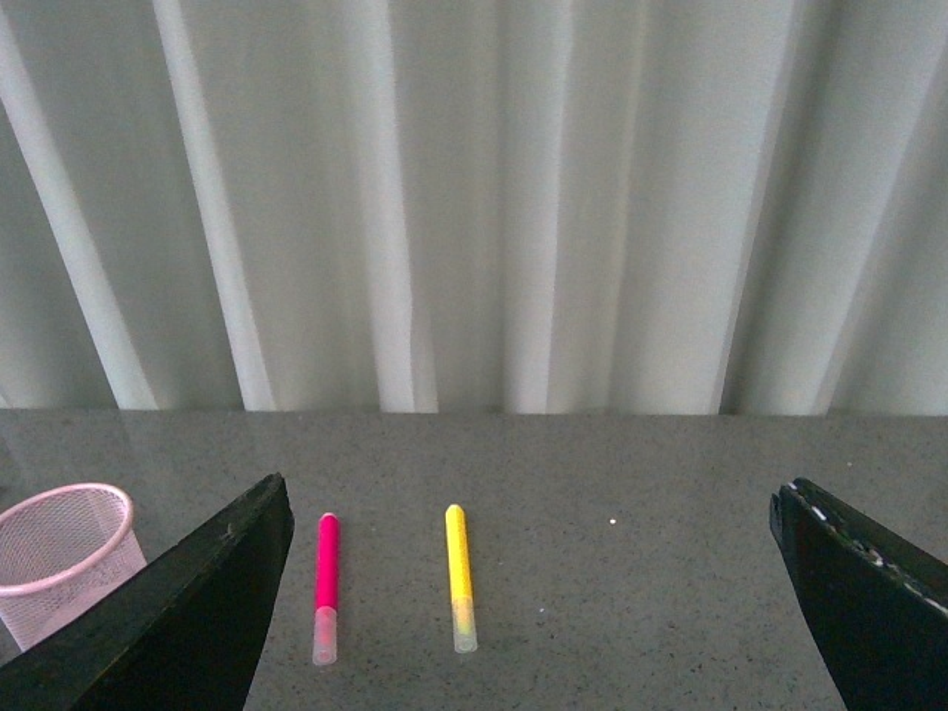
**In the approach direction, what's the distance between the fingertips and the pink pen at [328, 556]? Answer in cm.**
24.2

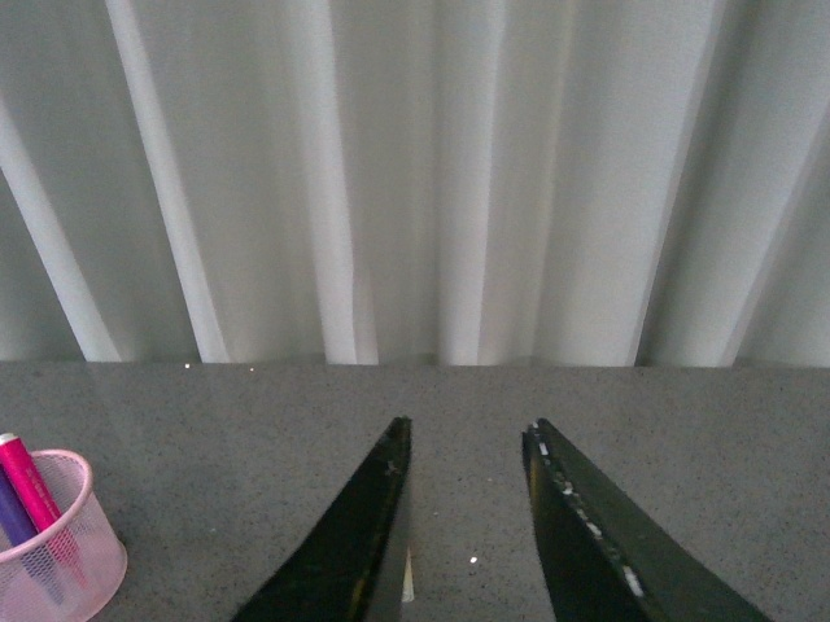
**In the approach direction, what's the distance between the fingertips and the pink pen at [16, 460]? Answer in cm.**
17.0

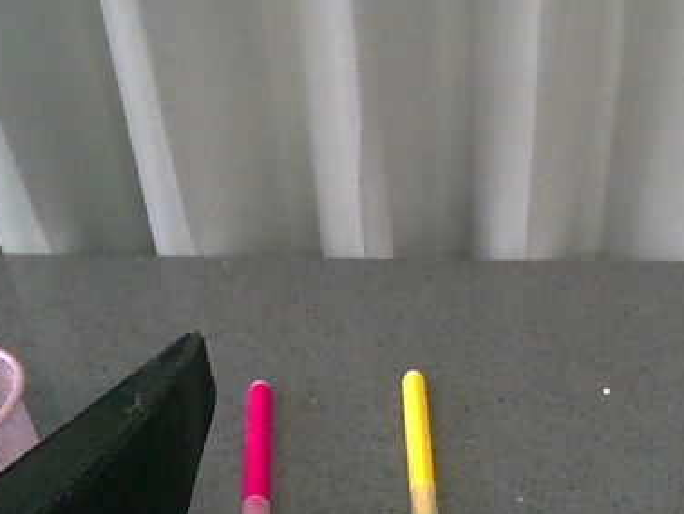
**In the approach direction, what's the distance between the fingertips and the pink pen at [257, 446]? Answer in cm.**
23.1

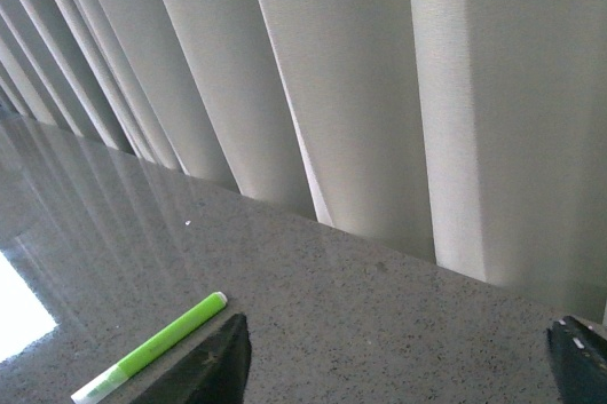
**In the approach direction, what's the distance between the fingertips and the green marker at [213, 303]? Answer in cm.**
23.0

